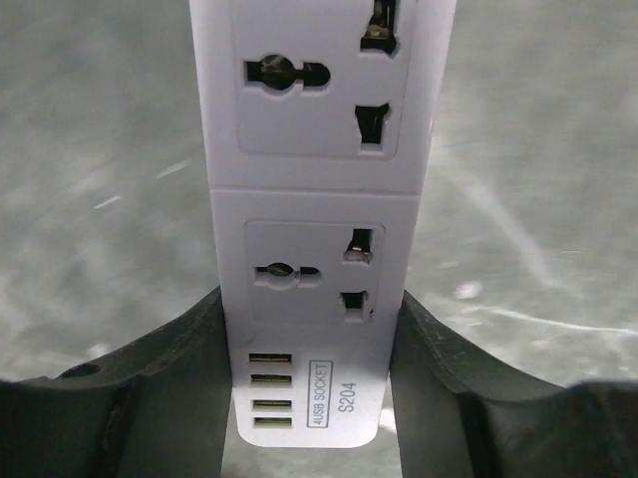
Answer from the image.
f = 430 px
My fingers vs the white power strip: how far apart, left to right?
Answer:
0.3 centimeters to the right
